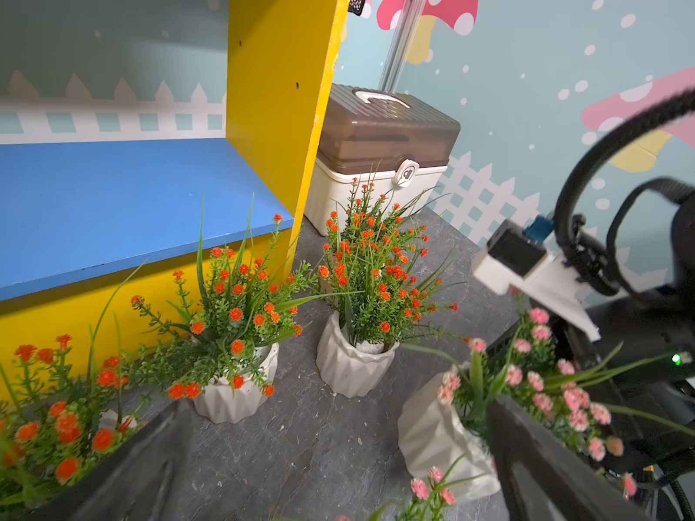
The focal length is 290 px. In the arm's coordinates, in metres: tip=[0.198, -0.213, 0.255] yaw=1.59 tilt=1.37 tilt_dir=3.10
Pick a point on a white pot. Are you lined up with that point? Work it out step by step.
White pot: at (225, 404)
Spot straight below the gripper: (288, 505)
Offset right in the image ≈ -0.056 m
Offset up in the image ≈ 0.087 m
Image right, in the arm's axes = (cos(yaw), sin(yaw)) = (cos(1.59), sin(1.59)) = (-0.019, 1.000)
Image up, in the arm's axes = (-sin(yaw), cos(yaw)) = (-1.000, -0.019)
Move = offset right * image right + offset up * image up = -0.056 * (-0.019, 1.000) + 0.087 * (-1.000, -0.019) = (-0.086, -0.058) m
New position = tip + move = (0.198, -0.213) + (-0.086, -0.058) = (0.112, -0.271) m
Length of the move = sqrt((-0.086)^2 + (-0.058)^2) = 0.104 m
Lined up (within 0.02 m)? 0.104 >= 0.02, so no
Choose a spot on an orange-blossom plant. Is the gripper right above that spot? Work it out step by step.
Orange-blossom plant: at (375, 246)
Spot straight below the gripper: (288, 505)
Offset right in the image ≈ 0.064 m
Offset up in the image ≈ 0.206 m
Image right, in the arm's axes = (cos(yaw), sin(yaw)) = (cos(1.59), sin(1.59)) = (-0.019, 1.000)
Image up, in the arm's axes = (-sin(yaw), cos(yaw)) = (-1.000, -0.019)
Move = offset right * image right + offset up * image up = 0.064 * (-0.019, 1.000) + 0.206 * (-1.000, -0.019) = (-0.207, 0.060) m
New position = tip + move = (0.198, -0.213) + (-0.207, 0.060) = (-0.009, -0.153) m
Length of the move = sqrt((-0.207)^2 + 0.060^2) = 0.216 m
Lined up (within 0.02 m)? 0.216 >= 0.02, so no
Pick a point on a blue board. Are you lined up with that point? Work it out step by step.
Blue board: at (34, 218)
Spot straight below the gripper: (288, 505)
Offset right in the image ≈ -0.240 m
Offset up in the image ≈ 0.168 m
Image right, in the arm's axes = (cos(yaw), sin(yaw)) = (cos(1.59), sin(1.59)) = (-0.019, 1.000)
Image up, in the arm's axes = (-sin(yaw), cos(yaw)) = (-1.000, -0.019)
Move = offset right * image right + offset up * image up = -0.240 * (-0.019, 1.000) + 0.168 * (-1.000, -0.019) = (-0.163, -0.243) m
New position = tip + move = (0.198, -0.213) + (-0.163, -0.243) = (0.035, -0.456) m
Length of the move = sqrt((-0.163)^2 + (-0.243)^2) = 0.293 m
Lined up (within 0.02 m)? 0.293 >= 0.02, so no
